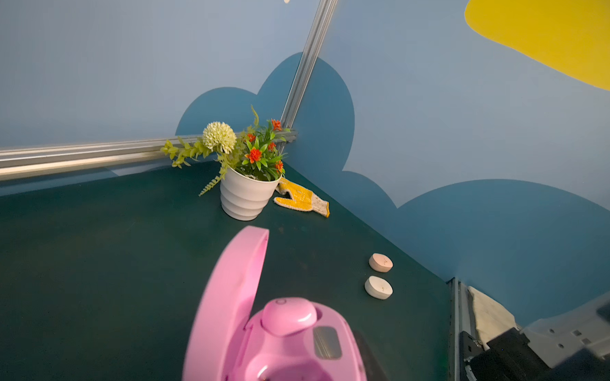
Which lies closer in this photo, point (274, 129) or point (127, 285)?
point (127, 285)

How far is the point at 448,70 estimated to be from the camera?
0.625 metres

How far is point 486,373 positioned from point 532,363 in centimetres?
8.8

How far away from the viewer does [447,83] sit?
24.89 inches

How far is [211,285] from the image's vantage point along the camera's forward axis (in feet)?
0.248

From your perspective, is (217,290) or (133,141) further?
(133,141)

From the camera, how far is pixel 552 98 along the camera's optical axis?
0.556 metres

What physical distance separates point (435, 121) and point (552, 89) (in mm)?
212

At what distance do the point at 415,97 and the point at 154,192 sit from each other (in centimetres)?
68.3

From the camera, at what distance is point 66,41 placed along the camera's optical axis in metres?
0.332

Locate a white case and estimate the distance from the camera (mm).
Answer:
(379, 287), 501 mm

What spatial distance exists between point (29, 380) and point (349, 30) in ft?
2.873

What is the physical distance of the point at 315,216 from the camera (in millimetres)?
662

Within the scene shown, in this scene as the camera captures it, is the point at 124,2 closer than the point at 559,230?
Yes

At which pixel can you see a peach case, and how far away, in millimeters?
(381, 262), 577 millimeters

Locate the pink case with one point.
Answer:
(276, 357)

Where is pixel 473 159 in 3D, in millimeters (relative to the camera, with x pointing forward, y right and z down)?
(639, 434, -69)

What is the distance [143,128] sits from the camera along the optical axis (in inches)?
18.47

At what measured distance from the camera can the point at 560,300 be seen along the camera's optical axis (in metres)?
0.617

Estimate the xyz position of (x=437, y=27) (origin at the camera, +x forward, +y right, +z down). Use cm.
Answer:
(61.8, 31.3, -35.9)
